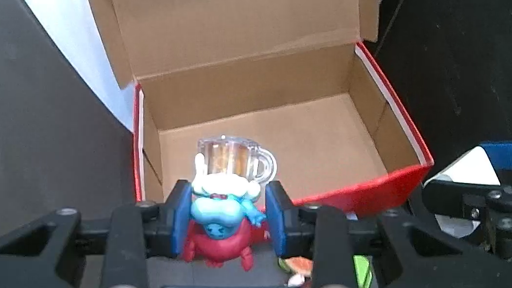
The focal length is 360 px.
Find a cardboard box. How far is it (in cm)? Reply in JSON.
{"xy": [238, 5], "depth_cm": 42.2}
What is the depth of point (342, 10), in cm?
42.7
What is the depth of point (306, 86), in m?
0.500
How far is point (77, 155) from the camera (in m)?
0.288
